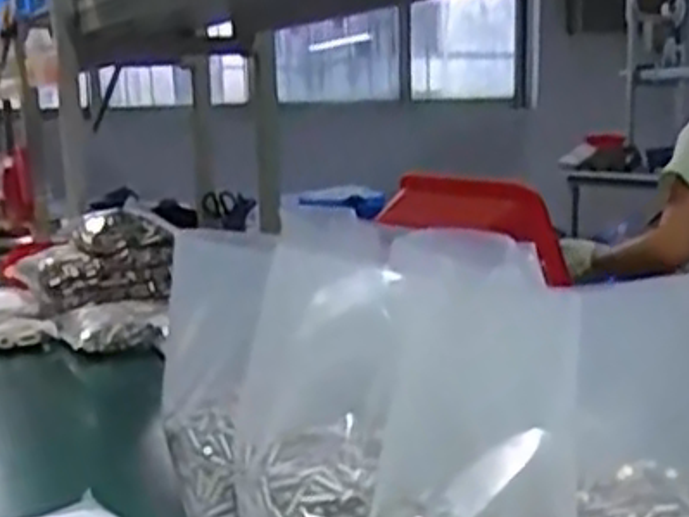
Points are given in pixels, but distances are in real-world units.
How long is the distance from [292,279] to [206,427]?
5.82 inches

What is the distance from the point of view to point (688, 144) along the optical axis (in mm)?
1640

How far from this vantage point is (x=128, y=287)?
1.536m

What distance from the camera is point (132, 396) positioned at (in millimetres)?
1387

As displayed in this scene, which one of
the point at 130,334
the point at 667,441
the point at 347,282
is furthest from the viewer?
the point at 130,334

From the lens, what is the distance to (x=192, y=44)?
172.3 centimetres

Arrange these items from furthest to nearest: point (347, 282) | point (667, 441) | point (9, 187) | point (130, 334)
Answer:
point (9, 187), point (130, 334), point (347, 282), point (667, 441)

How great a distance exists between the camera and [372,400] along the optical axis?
0.641 metres

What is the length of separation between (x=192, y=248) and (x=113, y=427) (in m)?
0.718

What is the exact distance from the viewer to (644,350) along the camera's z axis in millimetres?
567

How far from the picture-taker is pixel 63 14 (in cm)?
149.5

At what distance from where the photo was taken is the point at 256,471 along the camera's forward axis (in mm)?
645

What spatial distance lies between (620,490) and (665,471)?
0.035 metres

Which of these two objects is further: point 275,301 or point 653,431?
point 275,301

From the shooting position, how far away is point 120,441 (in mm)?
1442

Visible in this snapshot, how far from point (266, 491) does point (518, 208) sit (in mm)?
744

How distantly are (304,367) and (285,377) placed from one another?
0.064 ft

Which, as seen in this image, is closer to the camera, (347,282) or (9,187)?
(347,282)

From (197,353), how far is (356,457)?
17.7 centimetres

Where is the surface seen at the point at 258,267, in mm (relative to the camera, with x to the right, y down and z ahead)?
(-61, 6, 732)

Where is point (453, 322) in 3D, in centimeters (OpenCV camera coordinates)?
(6.6, 3.9, 62.0)

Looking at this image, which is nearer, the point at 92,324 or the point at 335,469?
the point at 335,469

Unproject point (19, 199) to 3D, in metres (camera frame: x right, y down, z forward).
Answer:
(-0.578, -0.104, 1.855)
